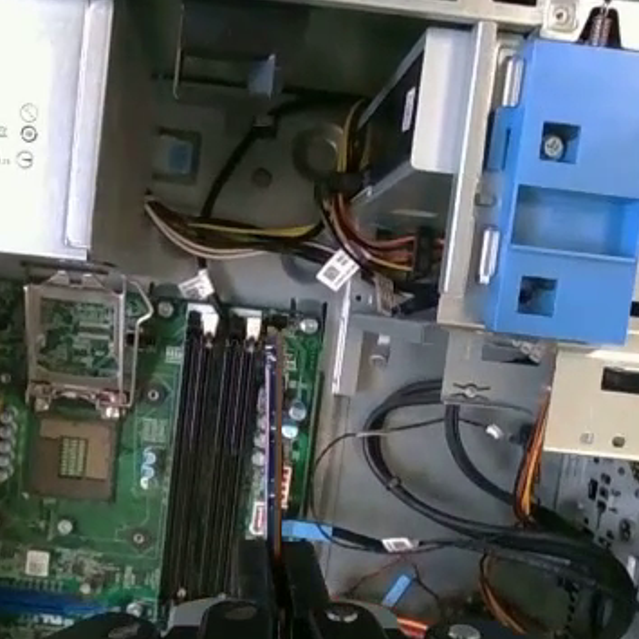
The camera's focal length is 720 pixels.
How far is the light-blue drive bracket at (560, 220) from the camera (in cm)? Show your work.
Physical size ≈ 8.2 cm
Endpoints: (543, 338), (587, 45)
Apparent size = √((587 − 543)² + (338 − 45)²) = 296 px
Depth = focal length × physical size / apparent size = 720 × 8.2 / 296 = 19.9 cm
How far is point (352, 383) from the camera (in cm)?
36.5
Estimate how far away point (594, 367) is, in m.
0.214
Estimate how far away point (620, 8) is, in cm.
19.8
